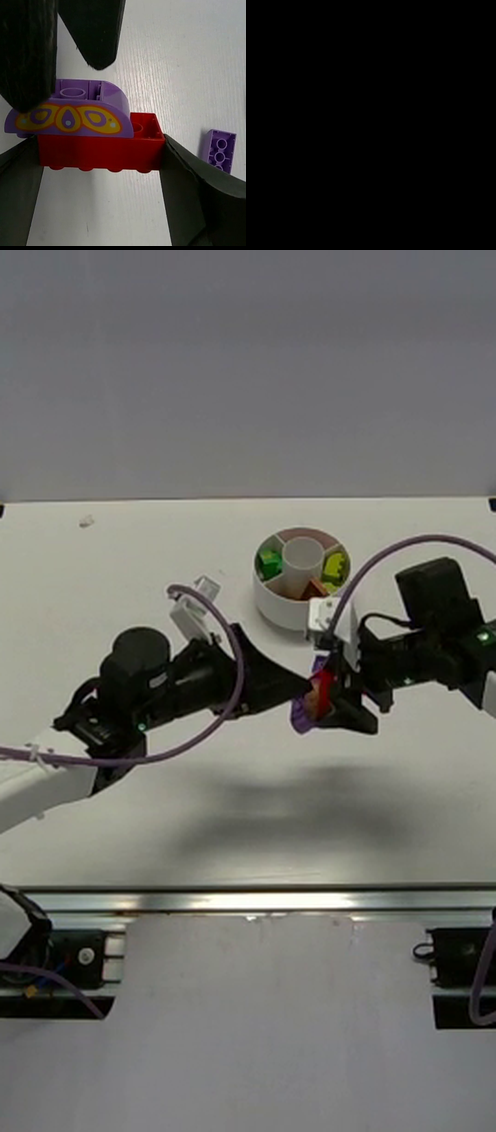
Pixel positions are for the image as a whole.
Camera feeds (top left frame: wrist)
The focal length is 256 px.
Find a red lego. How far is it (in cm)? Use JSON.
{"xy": [100, 145], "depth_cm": 12.9}
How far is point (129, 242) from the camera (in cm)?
31.1
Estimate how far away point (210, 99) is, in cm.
33.2
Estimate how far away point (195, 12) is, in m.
0.34
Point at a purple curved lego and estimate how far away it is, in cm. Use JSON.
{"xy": [70, 116], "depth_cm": 12.1}
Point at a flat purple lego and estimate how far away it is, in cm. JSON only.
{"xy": [218, 149], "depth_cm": 30.7}
